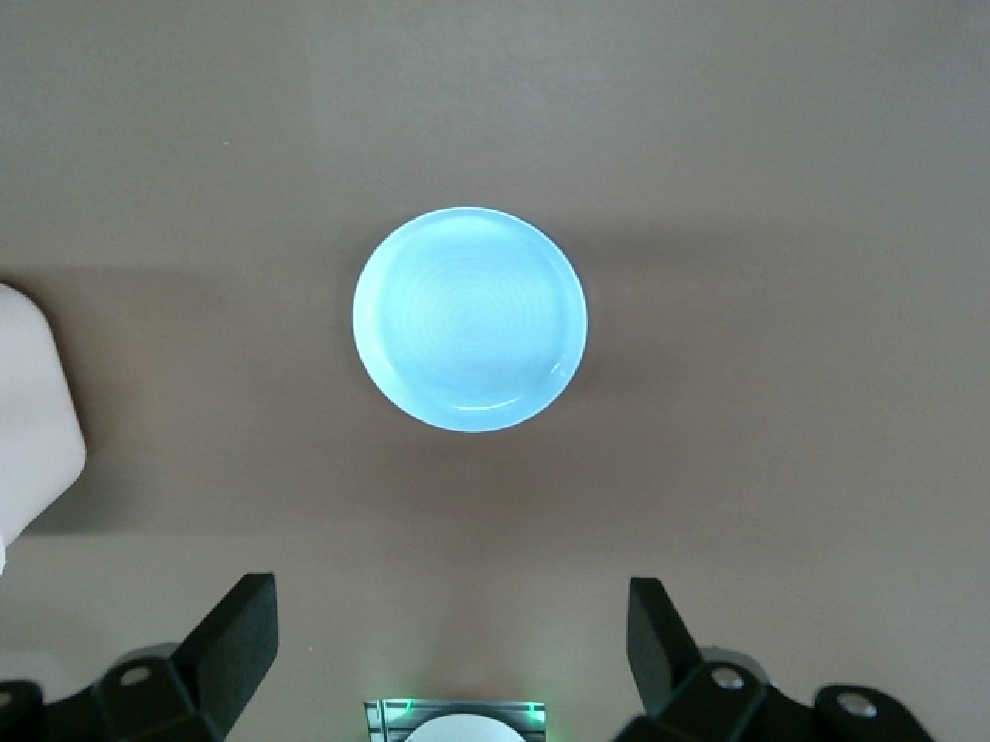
Q: To pick up the blue plate, how wide is it across? A rough figure will do. Use a full sentence.
A: The real width of the blue plate is roughly 183 millimetres.
